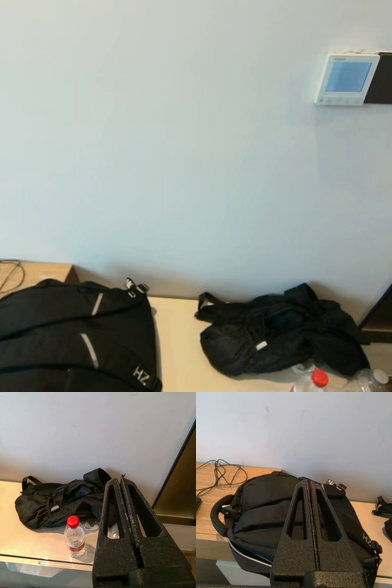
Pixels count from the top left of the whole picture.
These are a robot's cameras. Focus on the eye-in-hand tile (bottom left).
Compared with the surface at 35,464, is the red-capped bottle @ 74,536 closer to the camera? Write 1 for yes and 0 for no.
1
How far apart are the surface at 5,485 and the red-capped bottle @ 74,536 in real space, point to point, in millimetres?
The distance is about 547 millimetres.
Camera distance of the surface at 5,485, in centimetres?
Looks like 87.9 centimetres.
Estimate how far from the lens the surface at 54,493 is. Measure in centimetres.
The camera is 78.9 centimetres from the surface at 54,493.
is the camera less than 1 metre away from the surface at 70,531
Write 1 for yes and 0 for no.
1
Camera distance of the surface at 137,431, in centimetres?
That's 64.5 centimetres.
